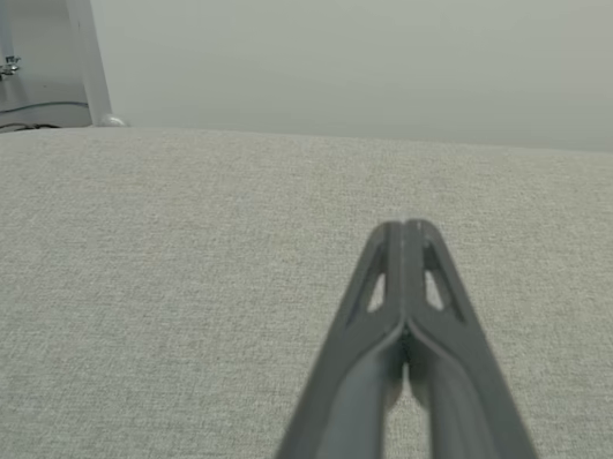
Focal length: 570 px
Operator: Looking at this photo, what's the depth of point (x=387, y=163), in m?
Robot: Roughly 0.422 m.
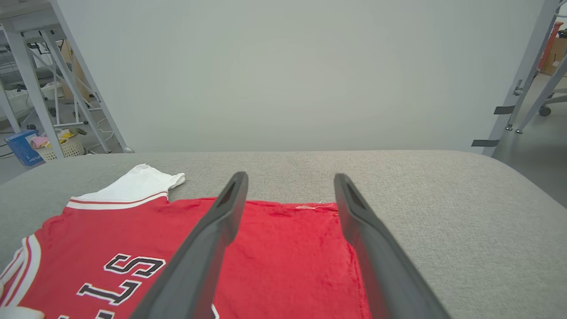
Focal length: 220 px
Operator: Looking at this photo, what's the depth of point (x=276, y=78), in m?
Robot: Roughly 0.573 m.
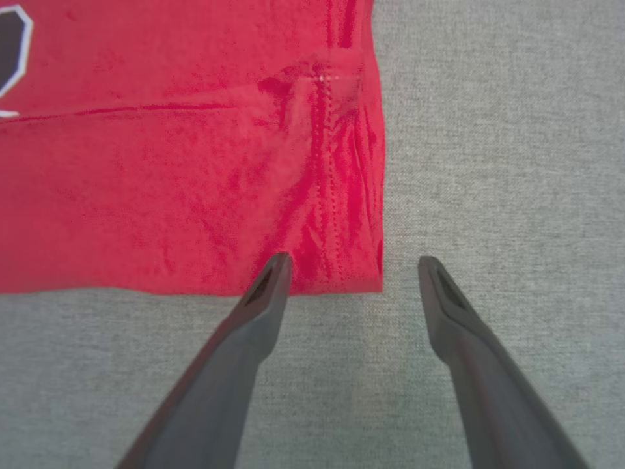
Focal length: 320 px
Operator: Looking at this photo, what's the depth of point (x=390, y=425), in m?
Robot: Roughly 0.117 m.
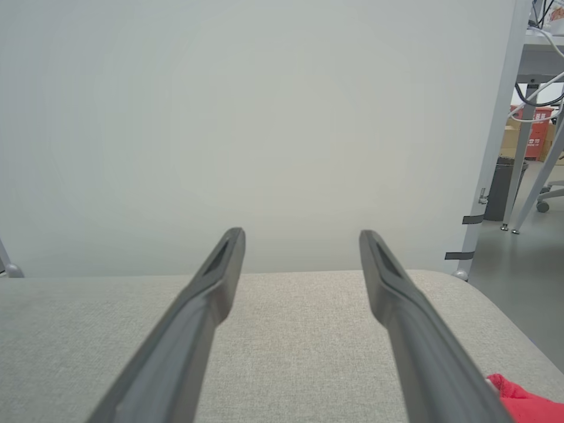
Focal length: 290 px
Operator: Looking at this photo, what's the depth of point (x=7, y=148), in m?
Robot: Roughly 0.653 m.
